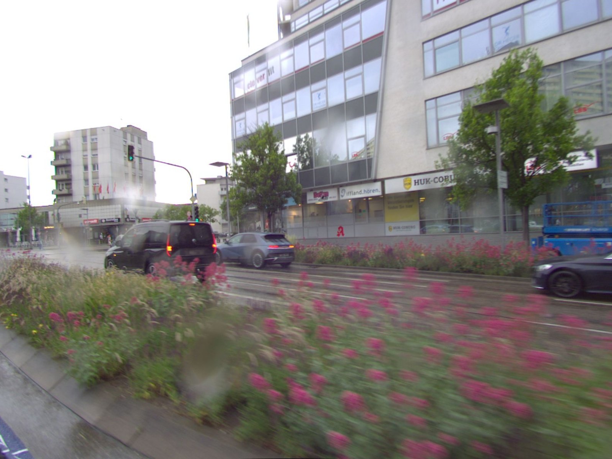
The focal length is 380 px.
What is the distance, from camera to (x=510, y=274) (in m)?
12.6

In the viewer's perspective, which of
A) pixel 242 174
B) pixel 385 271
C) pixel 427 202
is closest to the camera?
pixel 385 271

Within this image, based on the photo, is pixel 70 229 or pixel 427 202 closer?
pixel 427 202

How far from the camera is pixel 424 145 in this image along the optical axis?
24.0 meters

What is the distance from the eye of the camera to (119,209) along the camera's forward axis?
6715cm

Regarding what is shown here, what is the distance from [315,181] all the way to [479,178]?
13202mm

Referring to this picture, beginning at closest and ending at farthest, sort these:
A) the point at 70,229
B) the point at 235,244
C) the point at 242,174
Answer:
the point at 235,244 → the point at 242,174 → the point at 70,229

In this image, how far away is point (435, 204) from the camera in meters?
25.5

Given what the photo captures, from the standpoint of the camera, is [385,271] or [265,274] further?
[385,271]

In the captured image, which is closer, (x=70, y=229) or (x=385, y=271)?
(x=385, y=271)

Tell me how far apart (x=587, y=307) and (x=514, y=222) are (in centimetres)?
1517

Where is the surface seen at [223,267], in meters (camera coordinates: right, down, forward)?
(-1.14, 0.52, 5.26)

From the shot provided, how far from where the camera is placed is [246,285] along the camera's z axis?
405 inches

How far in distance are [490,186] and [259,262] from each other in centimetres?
1247

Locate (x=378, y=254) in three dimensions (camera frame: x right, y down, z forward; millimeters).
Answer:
(3038, 1043, 16155)

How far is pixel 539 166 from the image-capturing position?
676 inches

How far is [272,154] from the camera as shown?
27032 mm

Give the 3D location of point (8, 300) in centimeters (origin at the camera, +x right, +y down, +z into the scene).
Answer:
(-517, 121, 645)

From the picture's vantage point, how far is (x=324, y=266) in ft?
56.6

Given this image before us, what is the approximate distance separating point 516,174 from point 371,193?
410 inches

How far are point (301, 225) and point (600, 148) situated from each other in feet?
67.6

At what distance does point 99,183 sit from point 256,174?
212ft

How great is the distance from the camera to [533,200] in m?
17.2
